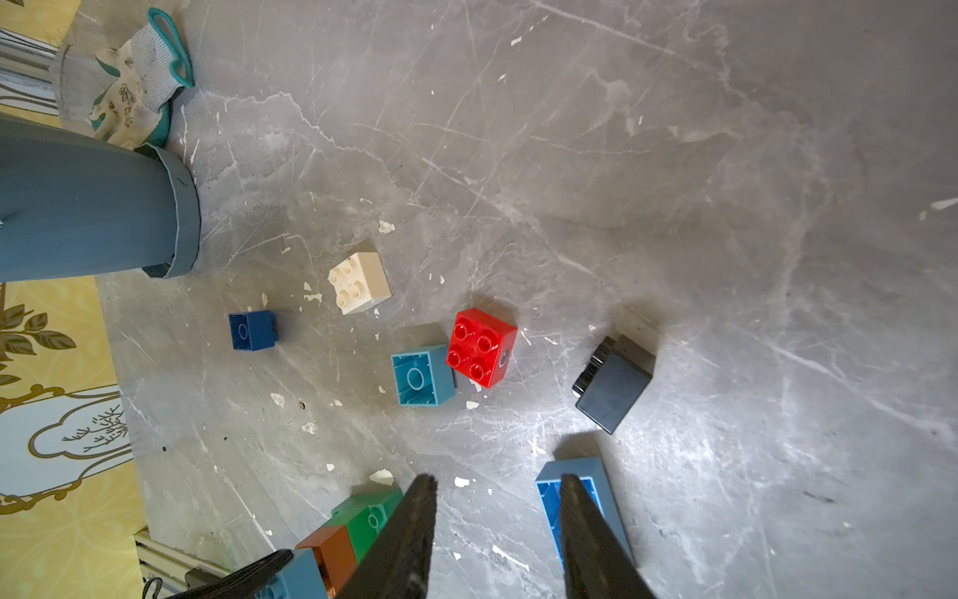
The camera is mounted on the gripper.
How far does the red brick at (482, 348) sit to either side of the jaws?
left by 5mm
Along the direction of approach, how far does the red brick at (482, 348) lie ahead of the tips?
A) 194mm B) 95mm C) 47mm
B) 95mm
